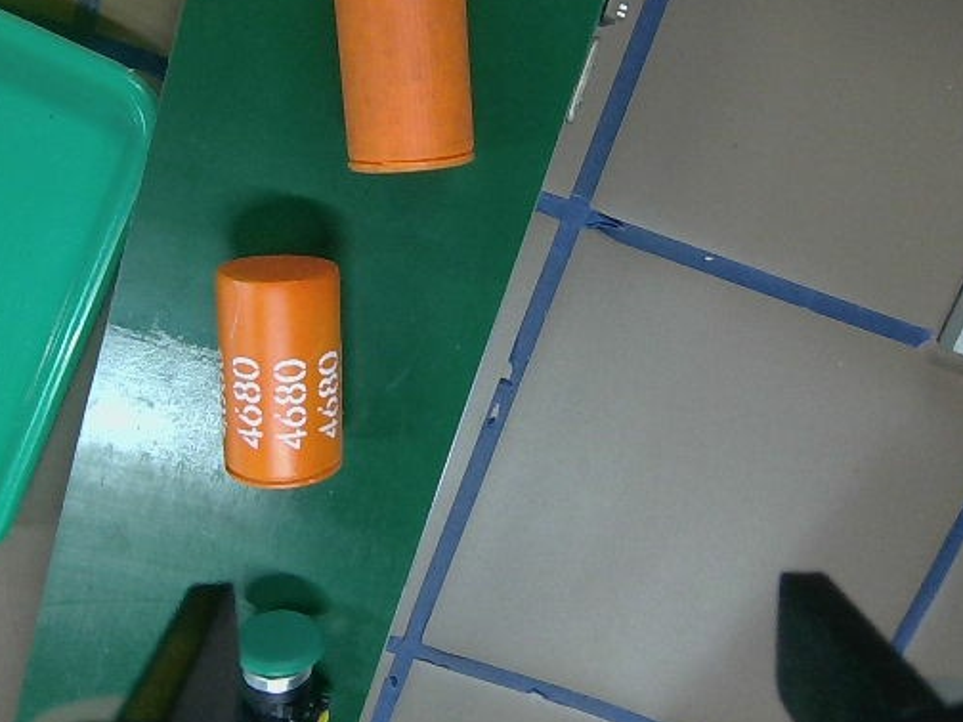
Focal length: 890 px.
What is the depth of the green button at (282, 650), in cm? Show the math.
Physical size ≈ 2.7 cm
Endpoints: (282, 610), (282, 677)
Apparent size = 677 − 610 = 67 px
Distance from the camera = focal length × physical size ÷ apparent size = 890 × 2.7 ÷ 67 = 35.9 cm
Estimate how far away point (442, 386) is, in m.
0.359
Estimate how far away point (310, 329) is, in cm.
32.3
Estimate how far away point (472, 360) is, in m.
0.356
